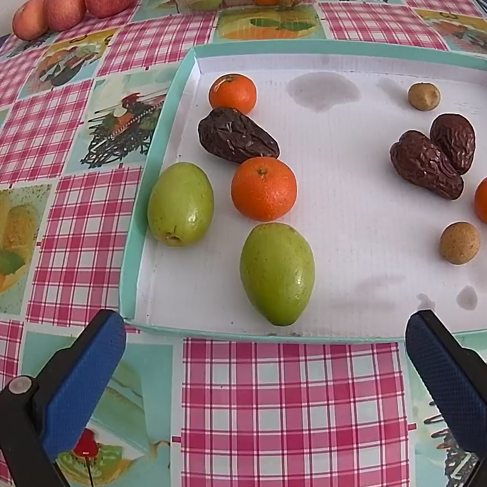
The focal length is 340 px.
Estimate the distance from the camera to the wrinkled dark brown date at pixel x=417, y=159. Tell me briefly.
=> Approximately 18.9 centimetres.
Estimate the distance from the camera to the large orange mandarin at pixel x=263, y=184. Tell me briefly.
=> Approximately 18.3 centimetres.
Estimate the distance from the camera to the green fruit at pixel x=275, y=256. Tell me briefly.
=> Approximately 16.1 centimetres.
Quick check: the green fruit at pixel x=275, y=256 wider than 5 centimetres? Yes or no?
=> No
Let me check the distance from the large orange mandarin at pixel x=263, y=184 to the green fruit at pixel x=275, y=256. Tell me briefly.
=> Just about 4.3 centimetres.
